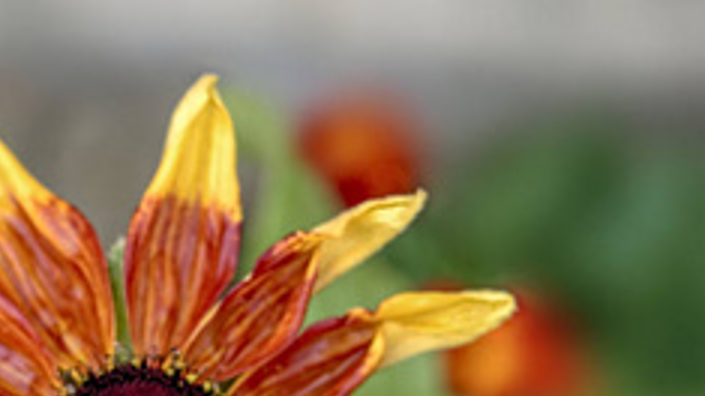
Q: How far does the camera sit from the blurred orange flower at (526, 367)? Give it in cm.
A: 33.8 cm
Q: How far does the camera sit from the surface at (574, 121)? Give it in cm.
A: 41.7 cm
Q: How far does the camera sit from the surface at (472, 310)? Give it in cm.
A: 20.3 cm
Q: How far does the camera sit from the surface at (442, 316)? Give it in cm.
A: 20.4 cm
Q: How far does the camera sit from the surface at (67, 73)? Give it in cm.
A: 43.6 cm
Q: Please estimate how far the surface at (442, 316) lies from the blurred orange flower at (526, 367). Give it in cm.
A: 13.7 cm
